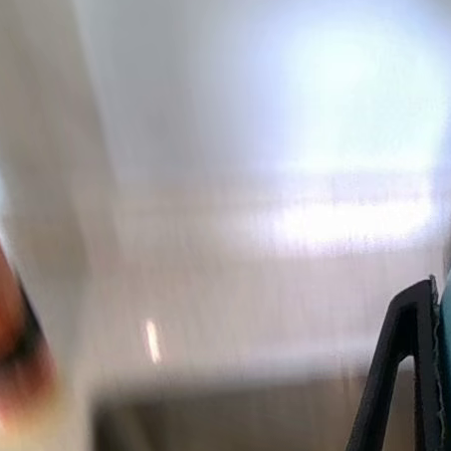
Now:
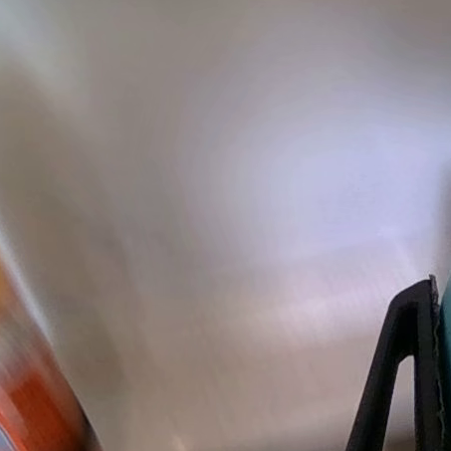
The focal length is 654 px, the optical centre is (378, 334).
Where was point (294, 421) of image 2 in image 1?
[271, 338]
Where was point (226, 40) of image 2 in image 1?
out of view
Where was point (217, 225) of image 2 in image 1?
[210, 99]
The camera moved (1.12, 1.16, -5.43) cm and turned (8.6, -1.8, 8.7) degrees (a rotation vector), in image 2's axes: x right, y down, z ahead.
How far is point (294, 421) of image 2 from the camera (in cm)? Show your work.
Match in image 1: (271, 338)
Lens distortion: small
With the camera's turn undone = (271, 338) rotated by (-8.6, 1.8, -8.7) degrees = (300, 451)
Parallax in y = 451 - 421 = 30 px
Pixels from centre = 451 - 334 = 117 px
Depth = (focal length × move down - pixels from centre × move ahead) / parallax = (654 × 1.16 - 117 × (-5.43)) / 30 = (758.64 - (-635.31)) / 30 = 1393.95 / 30 = 46.5 cm
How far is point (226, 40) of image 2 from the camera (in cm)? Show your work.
Match in image 1: out of view, so can't triangulate
Estimated depth ≈ 33.5 cm
